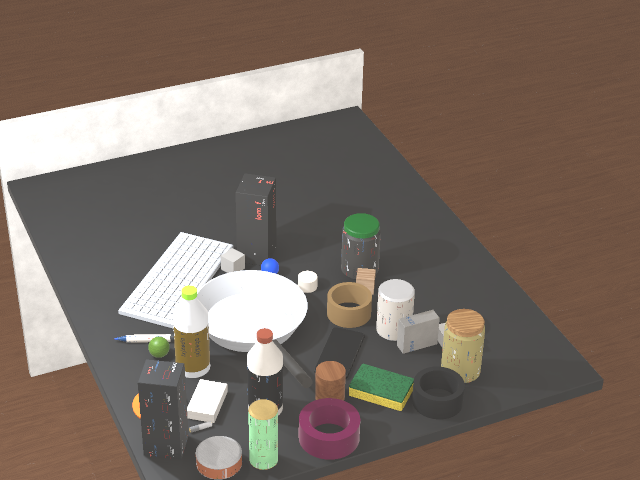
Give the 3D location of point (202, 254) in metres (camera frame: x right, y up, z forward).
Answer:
(-0.260, -0.032, 3.024)

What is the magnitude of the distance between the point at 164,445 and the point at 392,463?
1.01m

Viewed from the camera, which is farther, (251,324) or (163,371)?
(251,324)

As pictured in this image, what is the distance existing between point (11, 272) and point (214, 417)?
157.2cm

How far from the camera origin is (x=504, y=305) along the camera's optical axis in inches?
114.96

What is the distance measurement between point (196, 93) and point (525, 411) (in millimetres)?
1193

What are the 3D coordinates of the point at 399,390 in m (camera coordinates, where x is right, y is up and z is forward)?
(0.155, -0.293, 2.658)

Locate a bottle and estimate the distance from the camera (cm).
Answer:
(191, 334), 265.2 cm

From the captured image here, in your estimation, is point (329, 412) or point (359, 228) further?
point (359, 228)

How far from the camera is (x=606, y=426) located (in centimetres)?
351.9

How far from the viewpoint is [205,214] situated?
10.407 ft

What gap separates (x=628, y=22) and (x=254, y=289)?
9.572 feet

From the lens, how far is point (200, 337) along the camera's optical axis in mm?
2665

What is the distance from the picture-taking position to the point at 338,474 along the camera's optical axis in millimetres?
3367

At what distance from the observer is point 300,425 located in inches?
100.29

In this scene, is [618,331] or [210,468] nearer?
[210,468]

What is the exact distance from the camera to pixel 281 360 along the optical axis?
2.57 meters

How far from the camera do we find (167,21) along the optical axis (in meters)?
5.28
